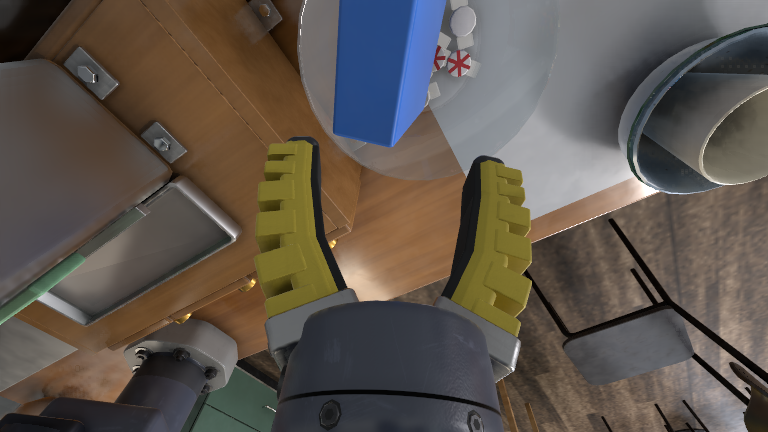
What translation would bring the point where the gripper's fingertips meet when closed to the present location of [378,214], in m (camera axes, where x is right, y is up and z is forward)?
(-0.011, -0.010, 0.246)

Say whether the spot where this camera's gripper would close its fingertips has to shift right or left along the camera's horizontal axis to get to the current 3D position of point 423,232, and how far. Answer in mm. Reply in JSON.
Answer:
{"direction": "right", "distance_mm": 47}

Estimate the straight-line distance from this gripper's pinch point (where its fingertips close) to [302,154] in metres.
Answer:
0.038

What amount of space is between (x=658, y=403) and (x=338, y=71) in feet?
10.925

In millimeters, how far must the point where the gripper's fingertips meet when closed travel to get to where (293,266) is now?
57

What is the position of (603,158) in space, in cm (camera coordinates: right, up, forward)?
(23.7, 6.2, 32.0)

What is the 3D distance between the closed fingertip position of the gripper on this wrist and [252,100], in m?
0.127

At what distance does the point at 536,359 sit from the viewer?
197.0 centimetres

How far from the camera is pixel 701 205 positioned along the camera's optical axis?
1.293 metres

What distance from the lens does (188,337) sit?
0.465 metres

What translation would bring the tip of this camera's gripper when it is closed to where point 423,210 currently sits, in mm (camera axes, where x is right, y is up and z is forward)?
(44, -6, 242)

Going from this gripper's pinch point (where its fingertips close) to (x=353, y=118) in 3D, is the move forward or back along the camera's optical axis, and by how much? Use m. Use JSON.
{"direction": "forward", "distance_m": 0.052}

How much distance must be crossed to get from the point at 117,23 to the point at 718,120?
1.279 feet

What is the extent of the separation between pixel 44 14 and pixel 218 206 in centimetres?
15.9

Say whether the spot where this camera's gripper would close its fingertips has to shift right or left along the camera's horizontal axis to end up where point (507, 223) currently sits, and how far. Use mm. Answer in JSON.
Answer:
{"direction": "right", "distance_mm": 37}

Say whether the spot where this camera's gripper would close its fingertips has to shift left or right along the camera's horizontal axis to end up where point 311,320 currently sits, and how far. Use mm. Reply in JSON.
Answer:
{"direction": "left", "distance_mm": 20}

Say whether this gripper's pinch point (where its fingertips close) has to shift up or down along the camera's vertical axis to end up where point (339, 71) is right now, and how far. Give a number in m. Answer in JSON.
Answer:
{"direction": "up", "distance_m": 0.067}

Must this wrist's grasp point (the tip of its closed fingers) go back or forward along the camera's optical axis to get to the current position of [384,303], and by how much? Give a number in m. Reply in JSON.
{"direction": "back", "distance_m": 0.061}

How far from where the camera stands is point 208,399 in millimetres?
1679

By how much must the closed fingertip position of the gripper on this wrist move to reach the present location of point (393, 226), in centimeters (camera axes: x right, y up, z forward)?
(0.8, -2.6, 25.6)
